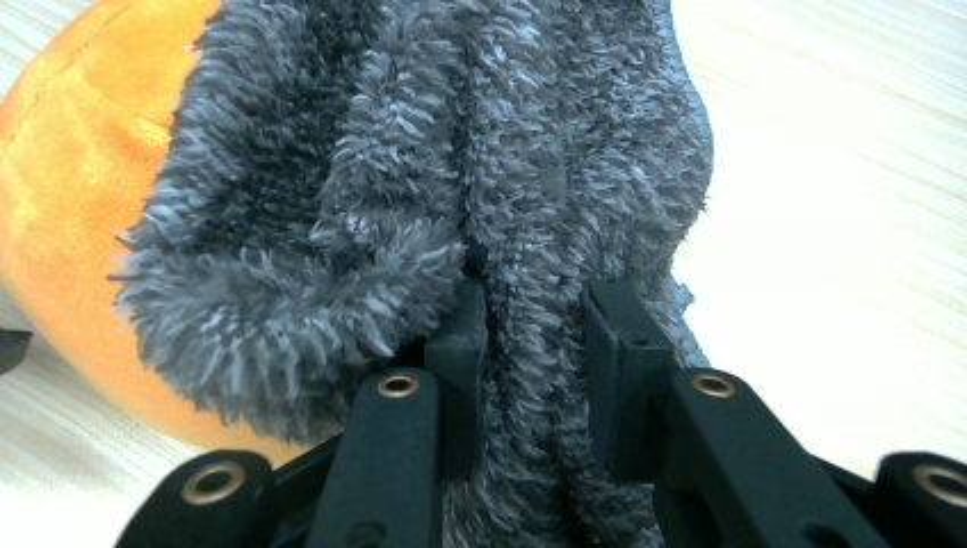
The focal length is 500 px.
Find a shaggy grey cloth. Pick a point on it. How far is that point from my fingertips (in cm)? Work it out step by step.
Where the fingertips would meet: at (521, 302), depth ≈ 11.2 cm
Shaggy grey cloth: at (457, 172), depth ≈ 9.6 cm
Forward = object depth − fingertip depth = 9.6 − 11.2 = -1.6 cm
Right of the fingertips ≈ -1.4 cm
Down from the fingertips ≈ -2.6 cm
Distance = √(forward² + right² + down²) = √((-1.6)² + (-1.4)² + (-2.6)²) = 3.4 cm
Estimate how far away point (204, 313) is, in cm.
7.9
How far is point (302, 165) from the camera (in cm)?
9.6
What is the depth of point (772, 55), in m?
0.28
